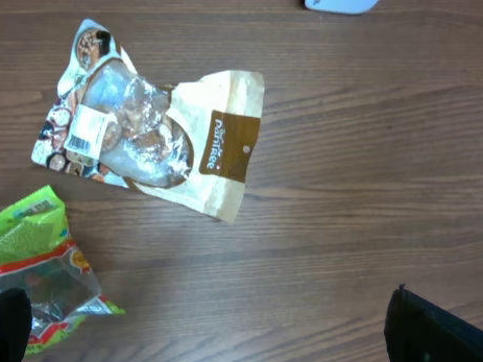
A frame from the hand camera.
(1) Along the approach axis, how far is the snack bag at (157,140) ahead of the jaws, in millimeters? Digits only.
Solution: 270
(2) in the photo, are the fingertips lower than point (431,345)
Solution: no
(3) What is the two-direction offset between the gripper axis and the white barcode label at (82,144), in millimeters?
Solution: left 123 and down 38
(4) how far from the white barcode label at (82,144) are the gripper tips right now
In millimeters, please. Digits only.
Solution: 287
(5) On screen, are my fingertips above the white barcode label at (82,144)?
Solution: no
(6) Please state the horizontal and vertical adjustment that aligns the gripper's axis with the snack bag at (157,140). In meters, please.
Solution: left 0.049 and down 0.038
